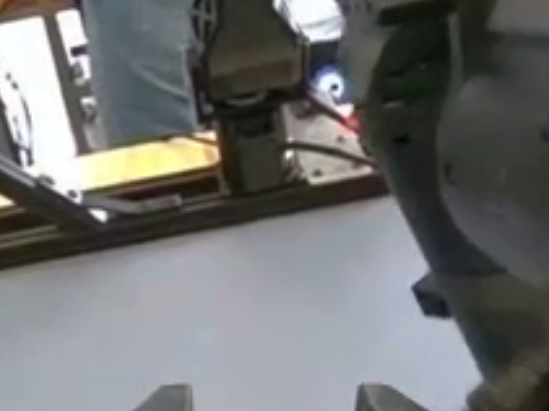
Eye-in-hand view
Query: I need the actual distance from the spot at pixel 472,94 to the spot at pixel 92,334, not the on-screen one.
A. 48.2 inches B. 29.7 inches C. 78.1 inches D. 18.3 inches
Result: D.
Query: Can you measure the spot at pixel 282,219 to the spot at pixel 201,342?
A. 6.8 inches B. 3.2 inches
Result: A.
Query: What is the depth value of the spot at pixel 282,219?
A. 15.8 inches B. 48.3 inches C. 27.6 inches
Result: C.
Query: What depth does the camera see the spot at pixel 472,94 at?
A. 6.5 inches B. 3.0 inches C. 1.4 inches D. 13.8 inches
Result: A.
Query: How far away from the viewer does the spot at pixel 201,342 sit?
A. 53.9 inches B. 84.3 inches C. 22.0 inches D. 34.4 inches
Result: C.
